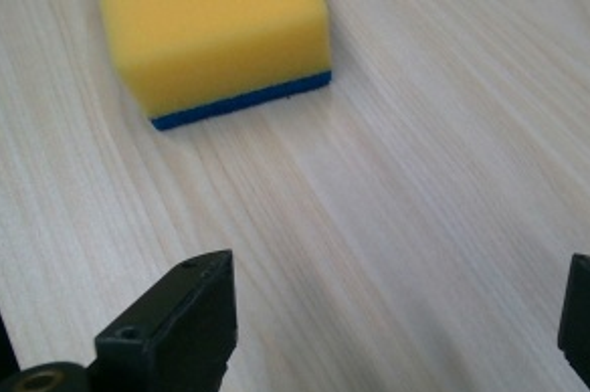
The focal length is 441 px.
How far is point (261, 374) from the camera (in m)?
0.135
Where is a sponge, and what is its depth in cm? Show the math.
Pixel: (216, 51)
Opposite edges: (113, 65), (330, 65)
Size in pixels = 330 − 113 = 217 px
Actual size ≈ 7.1 cm
Distance = focal length × actual size / size in pixels = 441 × 7.1 / 217 = 14.4 cm
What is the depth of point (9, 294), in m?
0.143
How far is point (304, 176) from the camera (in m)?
0.158
